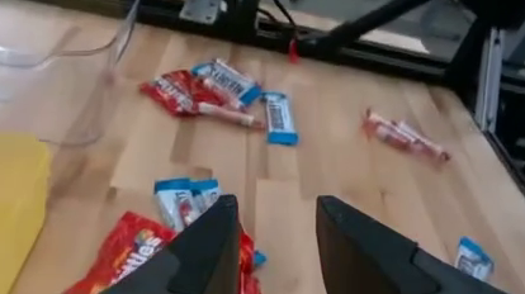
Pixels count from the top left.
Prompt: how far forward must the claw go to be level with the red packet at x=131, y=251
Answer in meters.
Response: 0.154 meters

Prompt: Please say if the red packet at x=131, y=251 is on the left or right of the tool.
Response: Left

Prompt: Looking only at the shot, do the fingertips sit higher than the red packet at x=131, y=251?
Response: Yes

